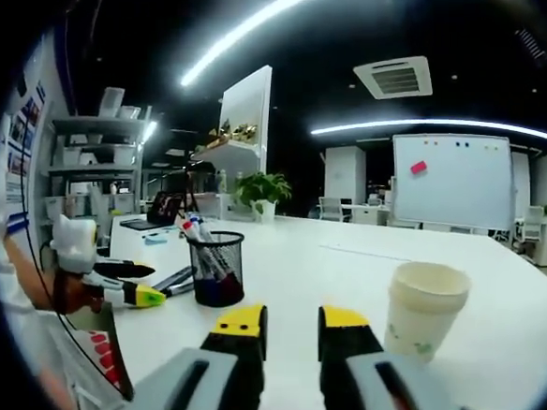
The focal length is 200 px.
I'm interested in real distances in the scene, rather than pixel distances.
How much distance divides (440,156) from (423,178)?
0.642ft

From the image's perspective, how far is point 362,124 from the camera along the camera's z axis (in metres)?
3.807

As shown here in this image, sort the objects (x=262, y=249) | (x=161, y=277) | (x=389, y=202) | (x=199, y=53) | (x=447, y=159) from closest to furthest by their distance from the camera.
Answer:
(x=161, y=277)
(x=262, y=249)
(x=447, y=159)
(x=199, y=53)
(x=389, y=202)

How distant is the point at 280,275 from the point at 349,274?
0.144 metres

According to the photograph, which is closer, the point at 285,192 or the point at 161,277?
the point at 161,277

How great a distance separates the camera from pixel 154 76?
228.2 cm

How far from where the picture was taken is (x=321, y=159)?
257.91 inches

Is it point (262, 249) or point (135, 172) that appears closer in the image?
point (262, 249)

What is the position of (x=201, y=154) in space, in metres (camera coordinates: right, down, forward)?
(-0.640, -0.444, 1.635)

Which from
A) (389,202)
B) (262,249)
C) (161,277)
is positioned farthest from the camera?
(389,202)

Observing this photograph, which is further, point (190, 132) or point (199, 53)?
point (199, 53)

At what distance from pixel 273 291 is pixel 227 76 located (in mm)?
3267

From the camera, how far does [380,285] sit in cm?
30.4

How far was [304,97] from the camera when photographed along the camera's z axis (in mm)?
3199

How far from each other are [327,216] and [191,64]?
3556mm

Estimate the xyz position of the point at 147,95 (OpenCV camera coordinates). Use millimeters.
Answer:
(-2481, -2114, 2791)

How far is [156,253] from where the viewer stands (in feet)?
1.573

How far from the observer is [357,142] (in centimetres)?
559.9

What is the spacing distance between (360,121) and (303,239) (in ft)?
13.288

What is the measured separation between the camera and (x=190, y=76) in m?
2.169

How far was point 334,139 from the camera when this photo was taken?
575.8cm

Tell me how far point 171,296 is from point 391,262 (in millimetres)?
489

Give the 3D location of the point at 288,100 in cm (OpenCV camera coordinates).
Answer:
(25.4, -198.7, 337.4)
